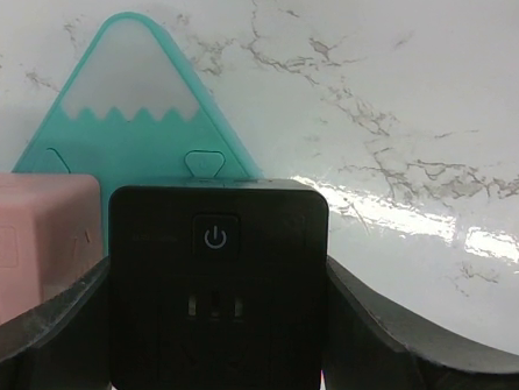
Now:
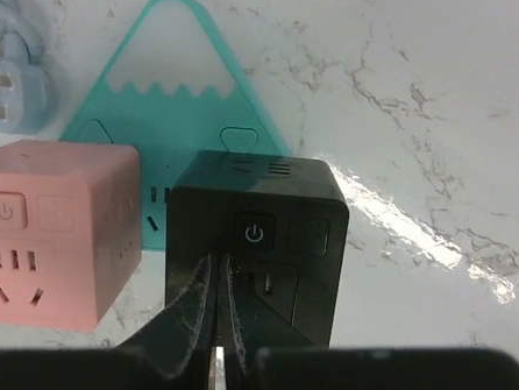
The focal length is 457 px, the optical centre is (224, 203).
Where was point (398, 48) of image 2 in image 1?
[285, 8]
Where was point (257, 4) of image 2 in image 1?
[136, 11]
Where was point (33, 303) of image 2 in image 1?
out of view
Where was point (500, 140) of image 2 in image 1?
[416, 63]
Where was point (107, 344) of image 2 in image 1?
on the gripper
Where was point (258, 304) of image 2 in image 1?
on the gripper
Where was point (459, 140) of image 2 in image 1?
[375, 76]
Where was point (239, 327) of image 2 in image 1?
on the gripper
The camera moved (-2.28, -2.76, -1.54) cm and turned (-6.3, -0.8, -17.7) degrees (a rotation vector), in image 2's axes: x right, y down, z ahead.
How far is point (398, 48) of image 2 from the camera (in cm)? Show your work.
Match in image 1: (285, 8)
Lens distortion: small
Corrected for the turn = (285, 8) rotated by (6.3, 0.8, 17.7) degrees = (362, -23)
Disparity in y = -23 − 48 = -71 px
Pixels from centre = -23 − 203 = -226 px
Depth = (focal length × move down − pixels from centre × move ahead) ÷ disparity = (457 × (-2.76) − (-226) × (-1.54)) ÷ (-71) = (-1261.32 − 348.04) ÷ (-71) = -1609.36 ÷ (-71) = 22.7 cm
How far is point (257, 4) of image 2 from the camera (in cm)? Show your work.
Match in image 1: (136, 11)
Lens distortion: small
Corrected for the turn = (136, 11) rotated by (6.3, 0.8, 17.7) degrees = (212, -68)
Disparity in y = -68 − 4 = -72 px
Pixels from centre = -68 − 203 = -271 px
Depth = (focal length × move down − pixels from centre × move ahead) ÷ disparity = (457 × (-2.76) − (-271) × (-1.54)) ÷ (-72) = (-1261.32 − 417.34) ÷ (-72) = -1678.66 ÷ (-72) = 23.3 cm
